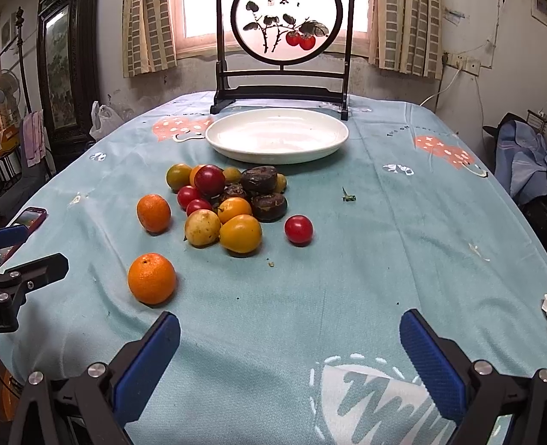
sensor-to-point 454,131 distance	1087 millimetres
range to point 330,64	1088 millimetres
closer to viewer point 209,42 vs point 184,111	point 184,111
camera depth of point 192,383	148 millimetres
